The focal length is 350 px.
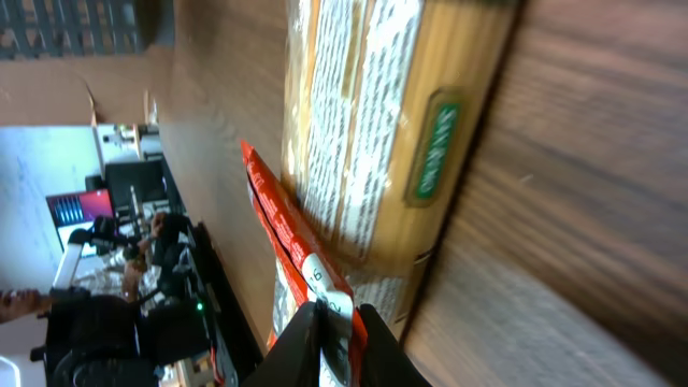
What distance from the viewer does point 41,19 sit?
383mm

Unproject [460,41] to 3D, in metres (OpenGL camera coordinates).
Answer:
(0.027, 0.034, -0.078)

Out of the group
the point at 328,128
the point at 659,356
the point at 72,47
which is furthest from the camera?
the point at 72,47

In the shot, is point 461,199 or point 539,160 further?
point 461,199

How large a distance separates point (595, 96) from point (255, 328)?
1.116 feet

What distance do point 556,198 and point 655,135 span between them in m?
0.023

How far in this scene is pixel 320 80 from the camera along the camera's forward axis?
0.102m

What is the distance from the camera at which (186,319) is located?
0.371m

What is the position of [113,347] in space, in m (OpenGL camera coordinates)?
(-0.204, -0.140, -0.310)

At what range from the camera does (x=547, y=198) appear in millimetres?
88

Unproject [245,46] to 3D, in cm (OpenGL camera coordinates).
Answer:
(-6.8, 10.3, -24.7)

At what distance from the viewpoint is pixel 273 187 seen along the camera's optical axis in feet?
0.451

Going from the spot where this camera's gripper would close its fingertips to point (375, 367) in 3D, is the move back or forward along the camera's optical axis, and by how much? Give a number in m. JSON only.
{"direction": "back", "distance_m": 0.034}

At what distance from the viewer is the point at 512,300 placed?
0.101m

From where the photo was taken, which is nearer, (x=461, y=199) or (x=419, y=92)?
(x=419, y=92)

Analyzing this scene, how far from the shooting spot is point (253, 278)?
0.320 metres

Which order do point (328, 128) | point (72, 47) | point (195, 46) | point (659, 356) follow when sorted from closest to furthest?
point (659, 356) → point (328, 128) → point (195, 46) → point (72, 47)

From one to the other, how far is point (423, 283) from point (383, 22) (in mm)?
91

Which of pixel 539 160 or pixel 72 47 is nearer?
pixel 539 160

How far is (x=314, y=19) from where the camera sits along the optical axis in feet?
0.325

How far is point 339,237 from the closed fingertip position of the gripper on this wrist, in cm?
2.7

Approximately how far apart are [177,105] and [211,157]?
184mm

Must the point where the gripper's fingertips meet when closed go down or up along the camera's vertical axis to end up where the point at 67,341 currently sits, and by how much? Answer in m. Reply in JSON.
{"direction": "down", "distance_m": 0.095}

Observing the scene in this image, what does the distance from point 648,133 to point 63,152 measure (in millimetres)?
4728

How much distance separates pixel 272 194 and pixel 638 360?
0.115m

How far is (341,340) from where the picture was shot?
0.089 meters

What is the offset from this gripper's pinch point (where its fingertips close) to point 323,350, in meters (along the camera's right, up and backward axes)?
(-0.005, -0.009, -0.002)
